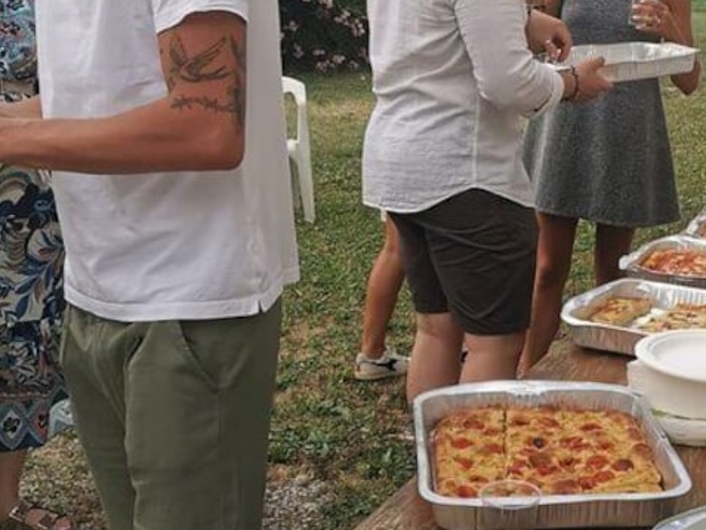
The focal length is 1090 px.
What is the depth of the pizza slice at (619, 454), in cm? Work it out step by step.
Opposite edges: (574, 412), (661, 490)
True size ≈ 18.2 cm
Apparent size = √((661 - 574)² + (490 - 412)²) = 117 px
Depth = focal length × true size / apparent size = 1090 × 18.2 / 117 = 169.6 cm
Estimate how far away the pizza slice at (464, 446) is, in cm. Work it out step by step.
Opposite edges: (468, 407), (468, 498)
True size ≈ 14.3 cm
Apparent size = 498 - 407 = 91 px
Depth = focal length × true size / apparent size = 1090 × 14.3 / 91 = 171.3 cm
